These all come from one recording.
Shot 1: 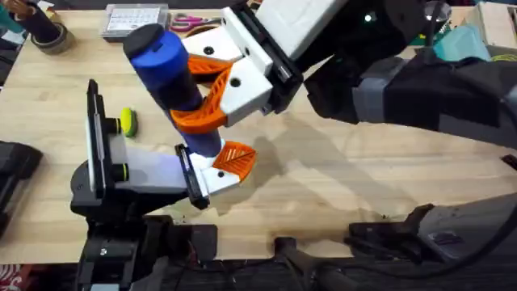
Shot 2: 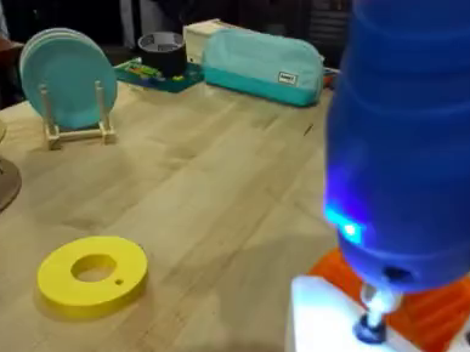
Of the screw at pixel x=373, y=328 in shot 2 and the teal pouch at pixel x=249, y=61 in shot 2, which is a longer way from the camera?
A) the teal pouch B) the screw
A
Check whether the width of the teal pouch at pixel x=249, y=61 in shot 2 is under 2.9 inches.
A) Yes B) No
B
